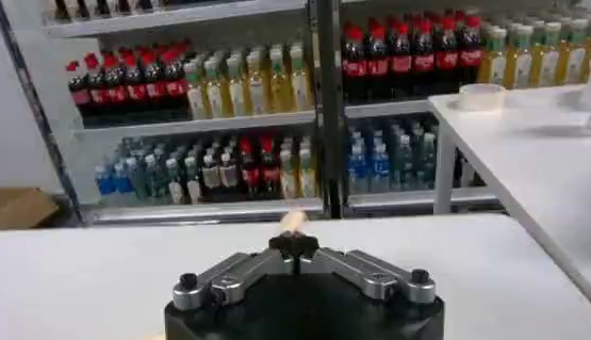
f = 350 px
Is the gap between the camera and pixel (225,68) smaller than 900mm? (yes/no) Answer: No
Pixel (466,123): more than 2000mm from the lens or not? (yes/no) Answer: No
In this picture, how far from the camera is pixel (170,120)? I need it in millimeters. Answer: 1225mm
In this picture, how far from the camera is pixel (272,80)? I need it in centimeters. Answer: 117cm
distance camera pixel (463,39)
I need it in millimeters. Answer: 1090mm
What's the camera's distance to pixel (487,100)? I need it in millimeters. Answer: 831mm
